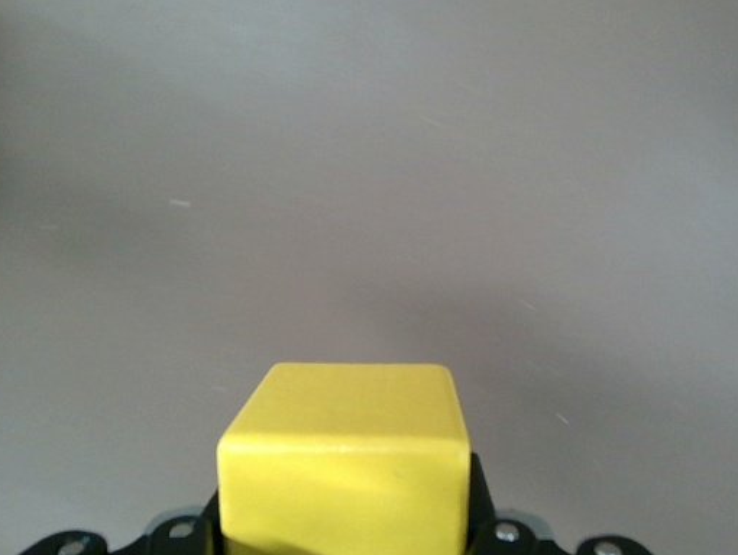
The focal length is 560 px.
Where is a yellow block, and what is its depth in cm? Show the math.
Position in the image: (343, 461)
Opposite edges: (220, 494), (466, 494)
Size in the image = 466 - 220 = 246 px
Real size ~ 4.9 cm
Depth = focal length * real size / size in the image = 560 * 4.9 / 246 = 11.2 cm
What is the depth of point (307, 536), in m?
0.112
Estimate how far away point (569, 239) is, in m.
0.409
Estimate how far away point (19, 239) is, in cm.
41.8
